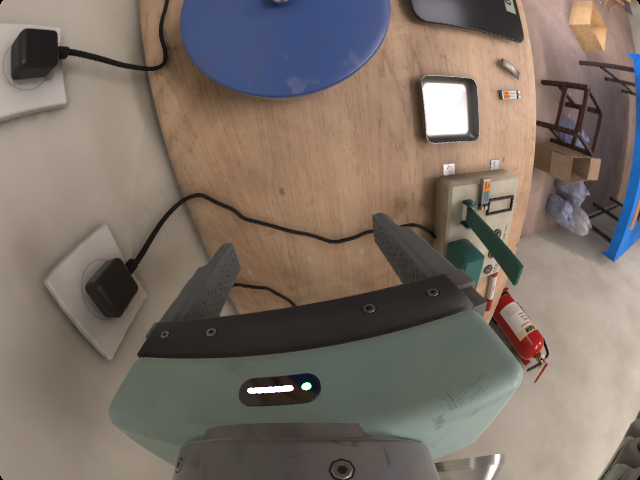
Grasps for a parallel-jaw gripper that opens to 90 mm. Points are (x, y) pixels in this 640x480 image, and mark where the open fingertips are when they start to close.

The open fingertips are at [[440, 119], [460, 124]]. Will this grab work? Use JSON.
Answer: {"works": false, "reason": "misses"}

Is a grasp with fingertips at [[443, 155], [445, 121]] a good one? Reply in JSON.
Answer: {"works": true}

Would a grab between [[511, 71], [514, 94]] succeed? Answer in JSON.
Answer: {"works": false, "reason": "finger_hits_object"}

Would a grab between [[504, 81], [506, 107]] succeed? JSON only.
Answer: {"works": true}

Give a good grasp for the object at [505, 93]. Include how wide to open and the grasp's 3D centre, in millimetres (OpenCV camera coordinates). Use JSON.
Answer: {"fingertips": [[507, 82], [510, 105]], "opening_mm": 39, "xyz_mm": [307, -237, 250]}

